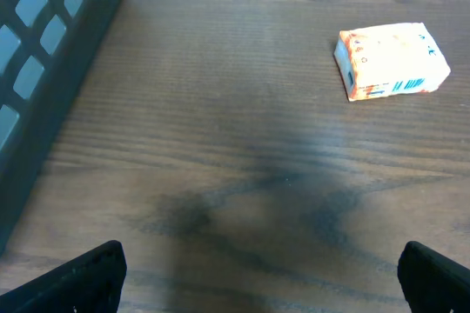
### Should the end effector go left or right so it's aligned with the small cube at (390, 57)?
Right

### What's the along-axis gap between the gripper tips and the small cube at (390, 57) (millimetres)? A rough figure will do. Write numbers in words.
One hundred fifty millimetres

